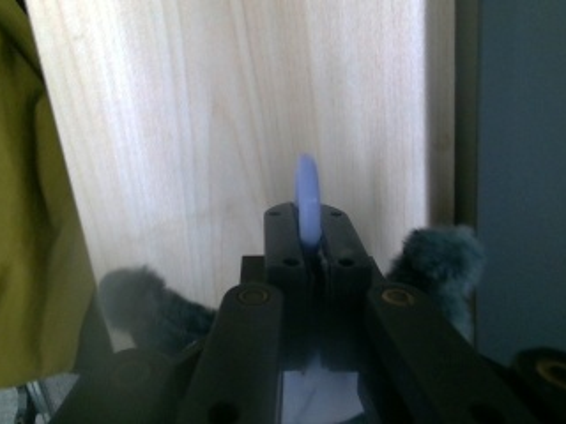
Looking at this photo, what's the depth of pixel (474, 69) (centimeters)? Depth: 12.6 centimeters.
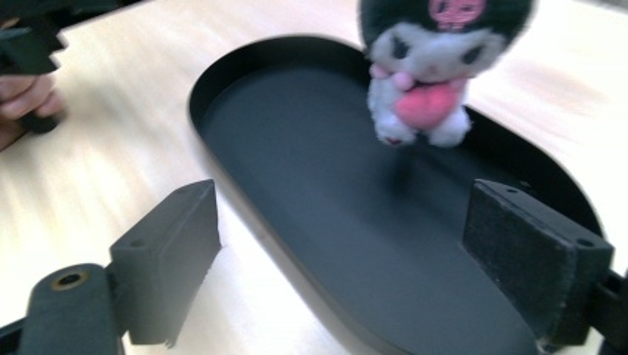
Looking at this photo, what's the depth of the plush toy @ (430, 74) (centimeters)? Depth: 15.5 centimeters.
